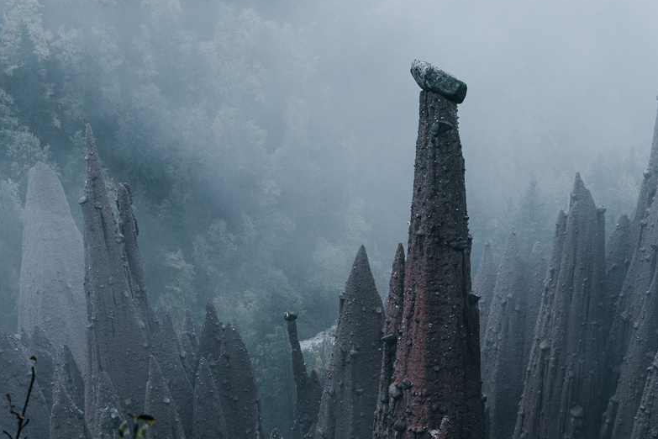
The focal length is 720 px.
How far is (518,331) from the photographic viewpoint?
34601 millimetres

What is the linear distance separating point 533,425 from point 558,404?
1384 mm

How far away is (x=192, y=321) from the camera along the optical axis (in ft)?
131

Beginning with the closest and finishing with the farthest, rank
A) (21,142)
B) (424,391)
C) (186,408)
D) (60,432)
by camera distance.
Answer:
(424,391)
(60,432)
(186,408)
(21,142)

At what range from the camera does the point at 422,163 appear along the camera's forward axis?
18.3 m

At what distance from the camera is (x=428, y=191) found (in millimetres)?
18076

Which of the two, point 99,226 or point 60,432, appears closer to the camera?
point 60,432

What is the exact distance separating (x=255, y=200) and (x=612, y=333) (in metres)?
47.0

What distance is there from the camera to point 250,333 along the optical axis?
55.6 meters

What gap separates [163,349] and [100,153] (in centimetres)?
4470

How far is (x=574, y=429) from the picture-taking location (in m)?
28.8

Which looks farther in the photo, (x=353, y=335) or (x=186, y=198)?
(x=186, y=198)

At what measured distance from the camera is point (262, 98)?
80039 millimetres

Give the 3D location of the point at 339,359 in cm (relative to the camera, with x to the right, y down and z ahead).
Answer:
(39, 490, 2469)

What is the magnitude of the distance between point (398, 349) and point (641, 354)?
14996 mm

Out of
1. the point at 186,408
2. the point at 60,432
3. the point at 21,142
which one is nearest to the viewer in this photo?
the point at 60,432

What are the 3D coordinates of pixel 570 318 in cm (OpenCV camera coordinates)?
(1045, 430, 3061)

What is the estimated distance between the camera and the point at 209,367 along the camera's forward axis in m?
29.0

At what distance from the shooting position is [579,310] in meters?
30.7

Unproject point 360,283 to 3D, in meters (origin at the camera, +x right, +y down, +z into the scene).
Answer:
(1.11, 2.25, 24.65)

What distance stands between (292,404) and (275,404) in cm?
134

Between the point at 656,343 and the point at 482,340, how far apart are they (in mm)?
10466
